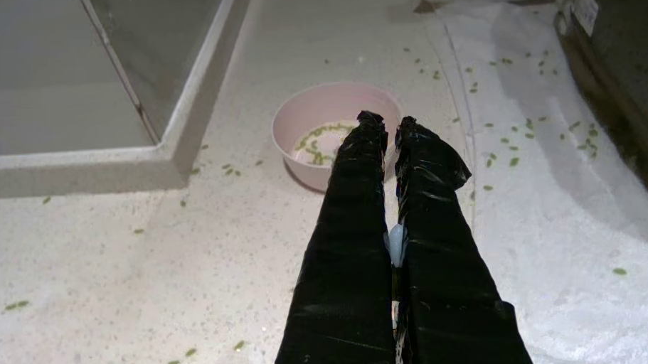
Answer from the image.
From the viewpoint of this photo, the spot at [467, 50] is 54 centimetres away.
Measured from the camera, the spot at [170, 158] is 42 centimetres away.
Judging by eye, the spot at [166, 140] is 43 centimetres from the camera.
Judging by eye, the spot at [612, 23] is 36 centimetres from the camera.
In this image, the spot at [301, 30] is behind the spot at [205, 253] by roughly 23 centimetres.
From the lens, the spot at [523, 284] is about 34 centimetres away.
